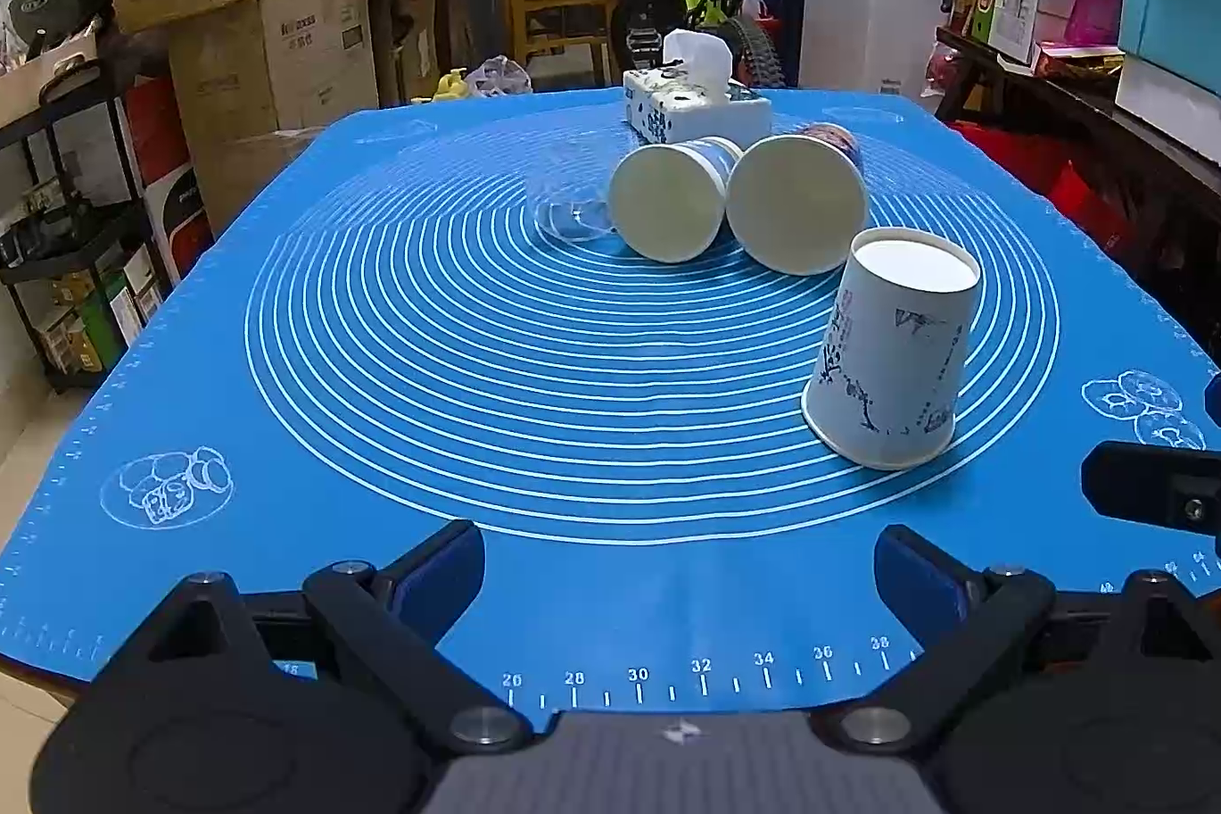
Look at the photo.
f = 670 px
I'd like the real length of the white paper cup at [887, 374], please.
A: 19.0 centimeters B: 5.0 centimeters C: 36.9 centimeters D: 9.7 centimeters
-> D
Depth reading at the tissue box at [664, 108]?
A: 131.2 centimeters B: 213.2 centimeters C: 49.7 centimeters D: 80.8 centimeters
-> C
